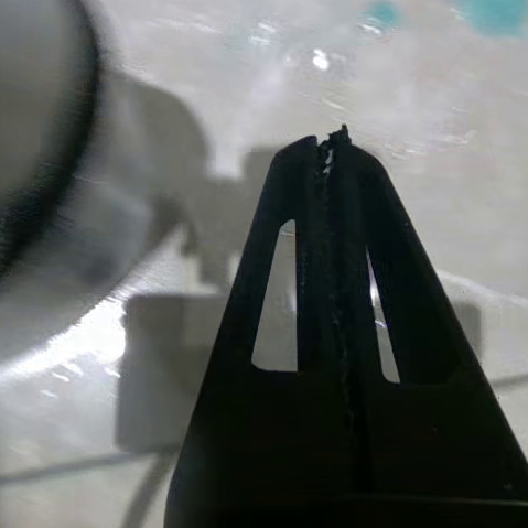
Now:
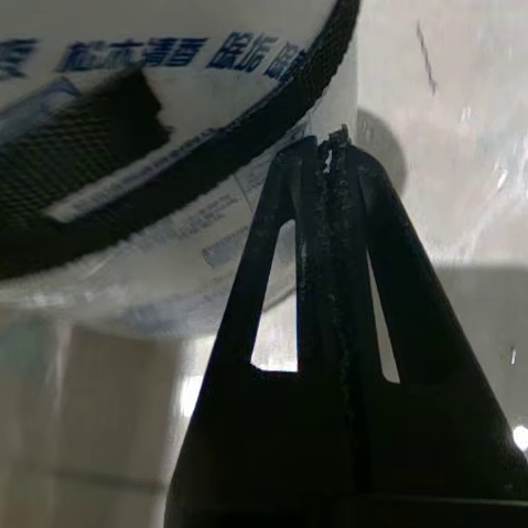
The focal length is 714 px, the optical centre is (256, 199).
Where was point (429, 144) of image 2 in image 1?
[173, 52]
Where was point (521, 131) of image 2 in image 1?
[260, 18]
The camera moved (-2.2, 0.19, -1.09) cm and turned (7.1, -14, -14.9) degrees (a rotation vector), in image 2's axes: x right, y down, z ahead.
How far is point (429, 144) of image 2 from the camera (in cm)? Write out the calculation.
Same point in image 1: (173, 52)
Lens distortion: small
Without the rotation = (173, 52) rotated by (-7.1, 14, 14.9) degrees = (375, 148)
Disparity in x = 375 - 429 = -54 px
Pixels from centre = 375 - 256 = 119 px
Depth = (focal length · move right - pixels from centre · move ahead) / disparity = (714 · (-2.2) - 119 · (-1.09)) / (-54) = (-1570.8 - (-129.71)) / (-54) = -1441.09 / (-54) = 26.7 cm
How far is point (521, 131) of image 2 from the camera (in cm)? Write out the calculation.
Same point in image 1: (260, 18)
Lens distortion: small
Without the rotation = (260, 18) rotated by (-7.1, 14, 14.9) degrees = (471, 134)
Disparity in x = 471 - 521 = -50 px
Pixels from centre = 471 - 256 = 215 px
Depth = (focal length · move right - pixels from centre · move ahead) / disparity = (714 · (-2.2) - 215 · (-1.09)) / (-50) = (-1570.8 - (-234.35)) / (-50) = -1336.45 / (-50) = 26.7 cm
